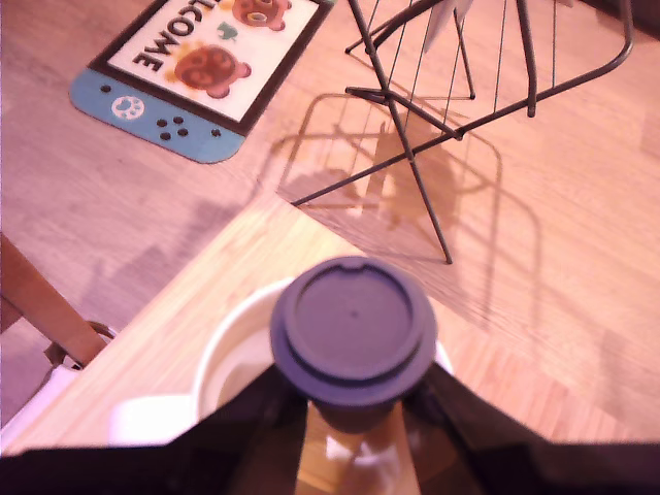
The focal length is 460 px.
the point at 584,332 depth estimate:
111.0 cm.
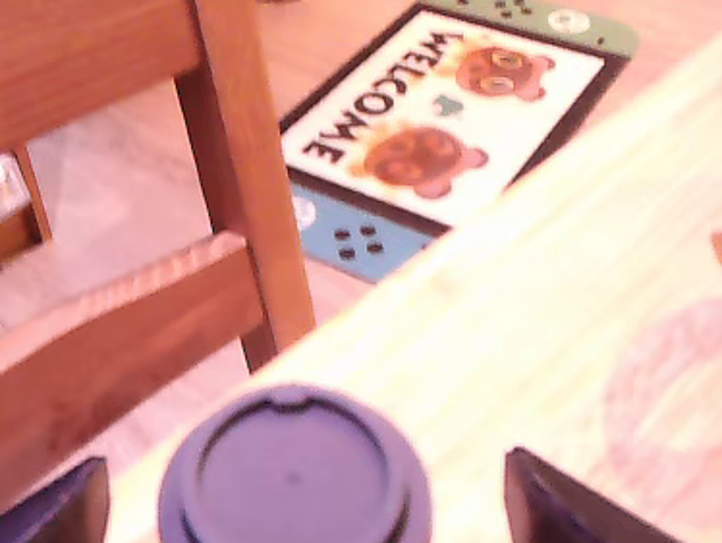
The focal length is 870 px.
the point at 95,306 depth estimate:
34.7 cm.
